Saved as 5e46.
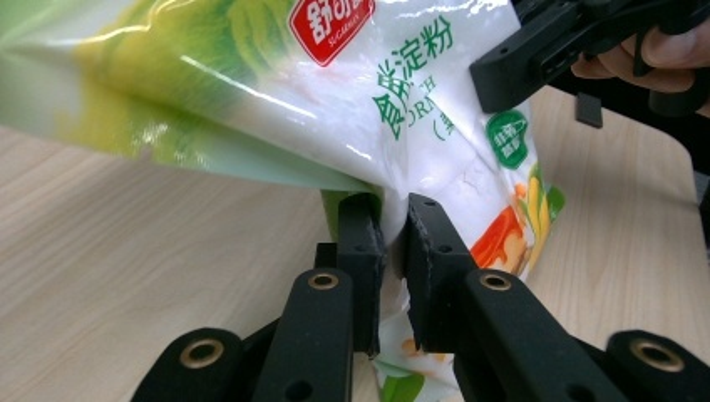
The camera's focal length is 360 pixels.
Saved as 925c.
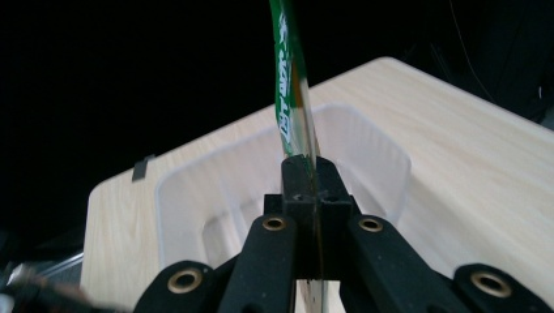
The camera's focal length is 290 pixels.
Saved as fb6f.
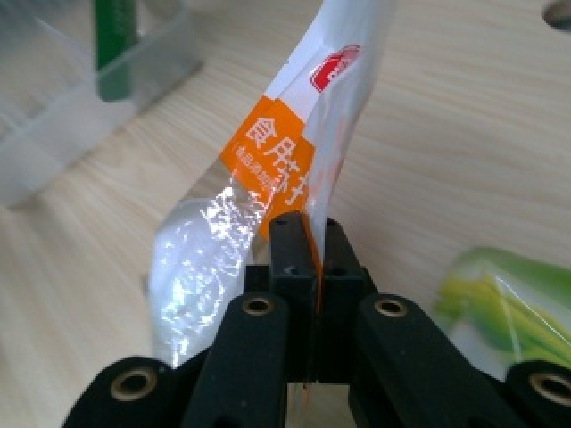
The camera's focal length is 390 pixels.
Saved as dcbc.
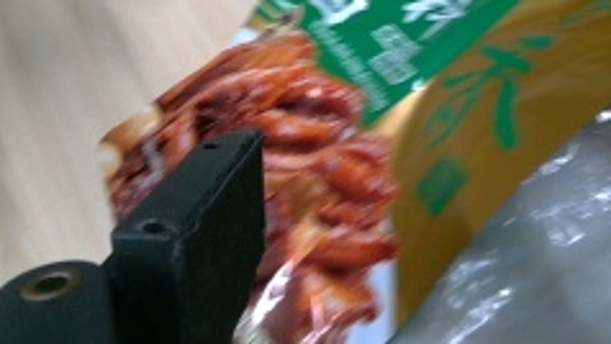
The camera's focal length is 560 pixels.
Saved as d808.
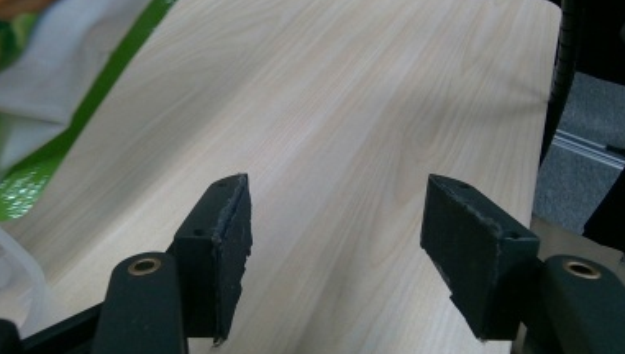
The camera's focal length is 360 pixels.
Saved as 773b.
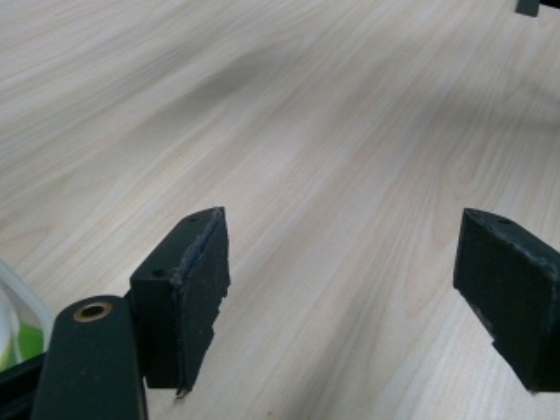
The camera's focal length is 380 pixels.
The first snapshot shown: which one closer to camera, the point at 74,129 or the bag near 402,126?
The point at 74,129

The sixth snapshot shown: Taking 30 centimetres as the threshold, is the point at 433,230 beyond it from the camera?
No

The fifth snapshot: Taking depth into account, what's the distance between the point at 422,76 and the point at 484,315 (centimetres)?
About 24.1 centimetres

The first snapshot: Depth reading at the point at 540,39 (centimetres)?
About 12.5 centimetres

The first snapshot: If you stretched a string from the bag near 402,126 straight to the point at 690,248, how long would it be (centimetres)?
About 24.0 centimetres

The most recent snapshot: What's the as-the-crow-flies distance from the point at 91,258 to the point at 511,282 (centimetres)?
About 17.5 centimetres

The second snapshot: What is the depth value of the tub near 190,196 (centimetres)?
About 33.7 centimetres

